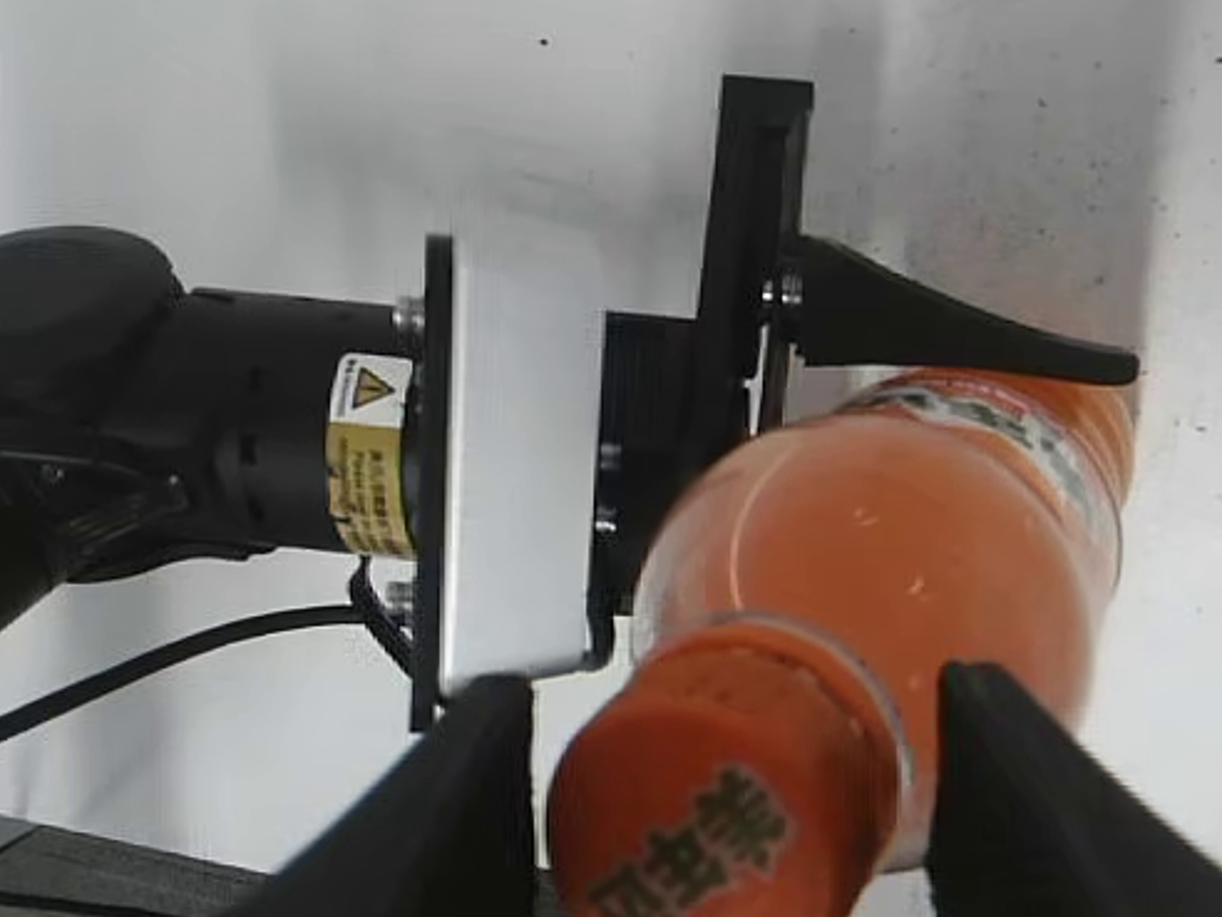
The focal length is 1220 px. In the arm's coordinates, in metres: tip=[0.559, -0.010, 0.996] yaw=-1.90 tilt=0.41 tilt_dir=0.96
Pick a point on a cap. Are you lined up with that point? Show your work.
Cap: pixel (706, 831)
Where the gripper would land: (736, 758)
Error right in the picture ~ 0.004 m
Error up in the picture ~ 0.004 m
Picture right, in the arm's axes = (cos(yaw), sin(yaw)) = (cos(-1.90), sin(-1.90)) = (-0.323, -0.946)
Picture up, in the arm's axes = (-sin(yaw), cos(yaw)) = (0.946, -0.323)
Move = error right * picture right + error up * picture up = 0.004 * (-0.323, -0.946) + 0.004 * (0.946, -0.323) = (0.002, -0.005) m
Target = tip + move = (0.559, -0.010) + (0.002, -0.005) = (0.561, -0.015) m
Distance to move = sqrt(0.002**2 + (-0.005)**2) = 0.005 m
Lined up (within 0.02 m)? 0.005 < 0.02, so yes
